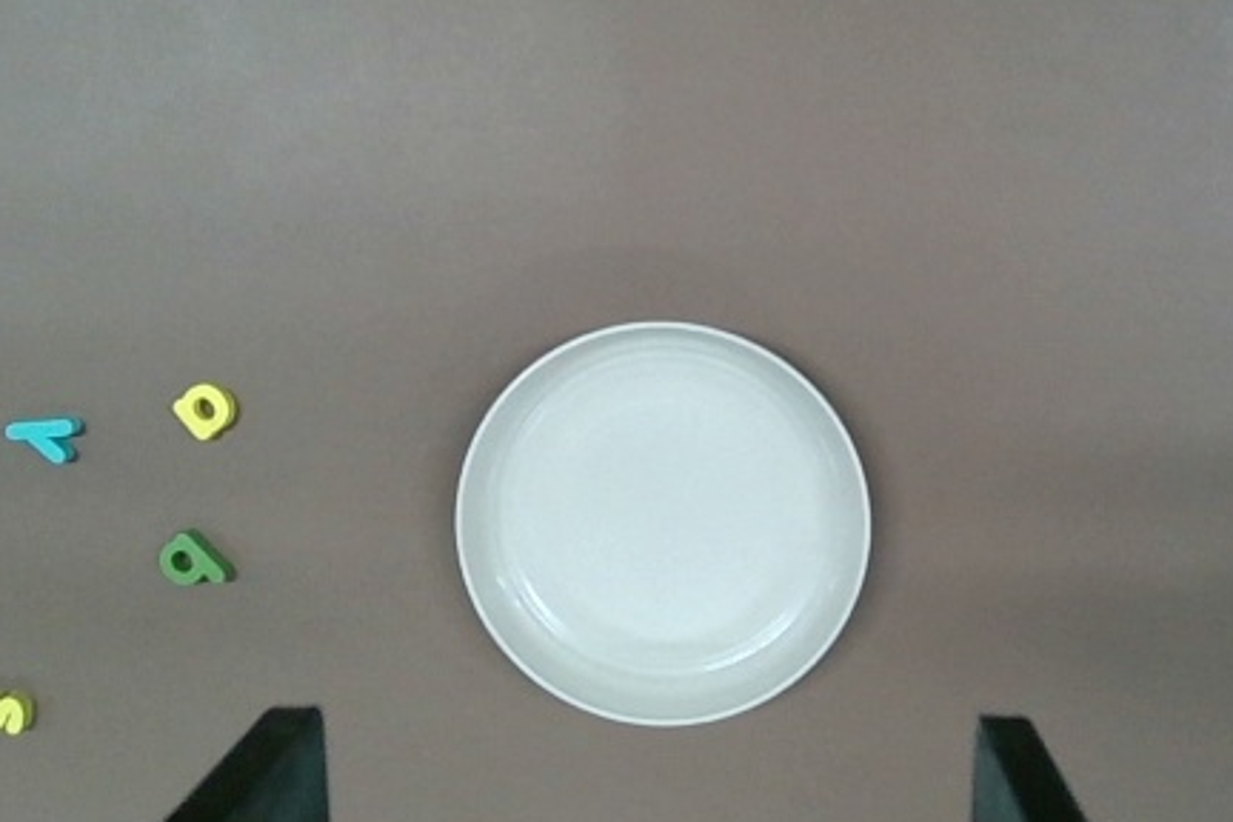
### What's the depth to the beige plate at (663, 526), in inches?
Roughly 21.6 in.

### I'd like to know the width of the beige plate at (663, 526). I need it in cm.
Roughly 20.1 cm.

